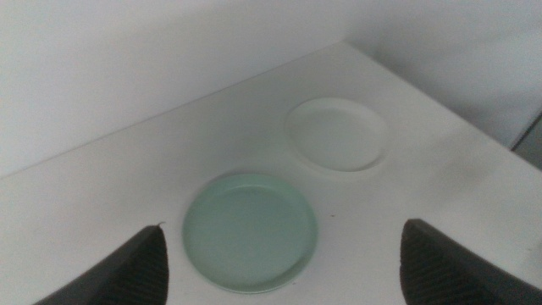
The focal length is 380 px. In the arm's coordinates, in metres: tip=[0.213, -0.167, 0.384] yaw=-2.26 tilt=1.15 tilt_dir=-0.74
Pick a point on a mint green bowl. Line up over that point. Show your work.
Mint green bowl: pixel (251, 230)
Going straight down, the gripper lands: below the picture
Gap right in the picture ≈ 0.000 m
Gap up in the picture ≈ 0.239 m
Picture right, in the arm's axes = (cos(yaw), sin(yaw)) = (cos(-2.26), sin(-2.26)) = (-0.636, -0.772)
Picture up, in the arm's axes = (-sin(yaw), cos(yaw)) = (0.772, -0.636)
Move = gap right × picture right + gap up × picture up = 0.000 × (-0.636, -0.772) + 0.239 × (0.772, -0.636) = (0.185, -0.152) m
Goal = tip + move = (0.213, -0.167) + (0.185, -0.152) = (0.398, -0.319) m
Distance to move = √(0.185² + (-0.152)²) = 0.239 m
Lined up before the move (within 0.02 m)? 0.239 ≥ 0.02, so no
